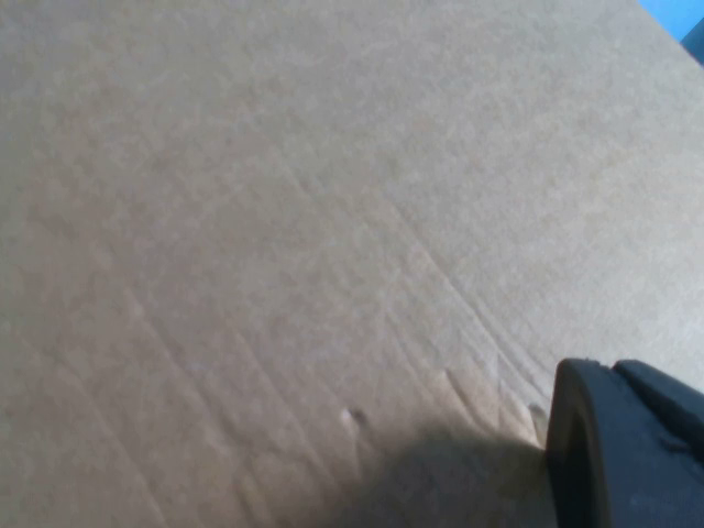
Which is nearer to us in this shot, the point at (166, 384) or the point at (516, 226)? Answer: the point at (166, 384)
depth from camera for the point at (8, 154) Answer: 8 centimetres
I want the depth gap: how far behind the point at (294, 441) is the point at (636, 356)? Answer: 3 centimetres
Distance of the point at (427, 21) from the lens? Answer: 13 centimetres
